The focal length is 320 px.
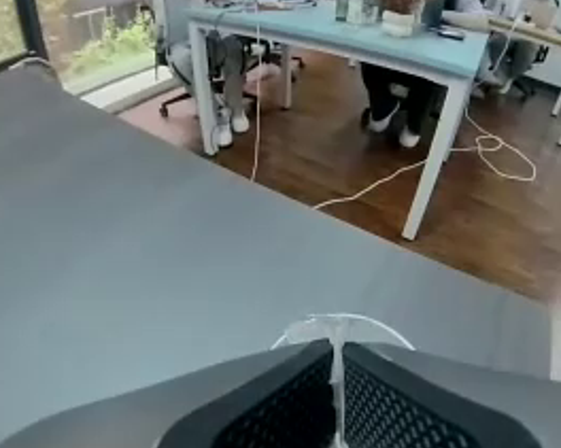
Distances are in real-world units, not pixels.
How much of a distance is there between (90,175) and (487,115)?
8.704ft

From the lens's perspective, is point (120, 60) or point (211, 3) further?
point (120, 60)

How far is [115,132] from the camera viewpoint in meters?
0.44

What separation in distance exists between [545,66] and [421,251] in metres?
3.30

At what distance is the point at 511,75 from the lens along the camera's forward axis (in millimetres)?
2300

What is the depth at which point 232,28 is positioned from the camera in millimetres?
1064

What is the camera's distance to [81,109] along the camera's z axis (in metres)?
0.49

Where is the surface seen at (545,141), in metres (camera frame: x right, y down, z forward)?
(1.960, -0.584, 1.831)

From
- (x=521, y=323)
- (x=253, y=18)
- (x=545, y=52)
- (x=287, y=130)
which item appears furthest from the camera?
(x=545, y=52)

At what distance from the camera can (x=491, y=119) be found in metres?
2.03

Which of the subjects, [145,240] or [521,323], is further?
[145,240]

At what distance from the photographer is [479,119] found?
2.03 meters

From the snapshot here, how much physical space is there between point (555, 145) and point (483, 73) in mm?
803

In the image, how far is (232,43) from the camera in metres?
1.42

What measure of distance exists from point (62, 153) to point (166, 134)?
150.7cm

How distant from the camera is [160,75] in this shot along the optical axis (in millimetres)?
2209

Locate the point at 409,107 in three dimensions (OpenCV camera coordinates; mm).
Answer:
(716, -659, 1624)

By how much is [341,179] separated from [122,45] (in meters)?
1.88

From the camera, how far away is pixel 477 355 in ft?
0.67

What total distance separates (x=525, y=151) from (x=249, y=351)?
7.579 ft

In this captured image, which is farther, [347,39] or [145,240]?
[347,39]

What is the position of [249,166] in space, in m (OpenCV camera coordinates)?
(-0.158, -0.285, 1.597)

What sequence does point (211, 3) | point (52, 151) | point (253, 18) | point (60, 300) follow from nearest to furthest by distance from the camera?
1. point (60, 300)
2. point (52, 151)
3. point (253, 18)
4. point (211, 3)
